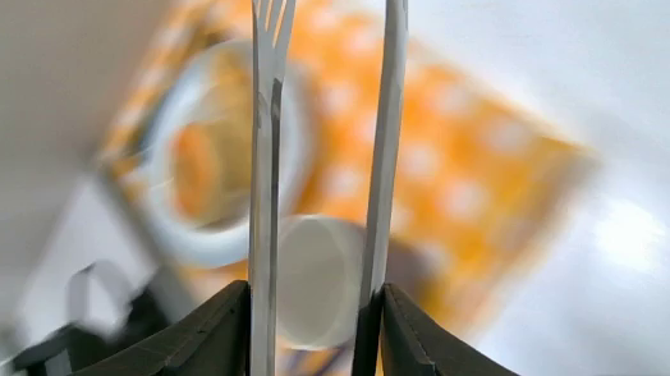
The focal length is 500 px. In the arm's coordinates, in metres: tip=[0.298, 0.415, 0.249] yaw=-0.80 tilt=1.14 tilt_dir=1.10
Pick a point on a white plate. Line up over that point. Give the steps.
White plate: pixel (203, 246)
Spot straight below the gripper: (520, 305)
Gap right in the picture ~ -0.267 m
Gap up in the picture ~ 0.053 m
Picture right, in the arm's axes = (cos(yaw), sin(yaw)) = (cos(-0.80), sin(-0.80)) = (0.697, -0.717)
Picture up, in the arm's axes = (-sin(yaw), cos(yaw)) = (0.717, 0.697)
Move = gap right * picture right + gap up * picture up = -0.267 * (0.697, -0.717) + 0.053 * (0.717, 0.697) = (-0.148, 0.228) m
New position = tip + move = (0.298, 0.415) + (-0.148, 0.228) = (0.150, 0.643) m
Length of the move = sqrt((-0.148)**2 + 0.228**2) = 0.272 m
Already lined up (within 0.02 m)? 0.272 >= 0.02, so no
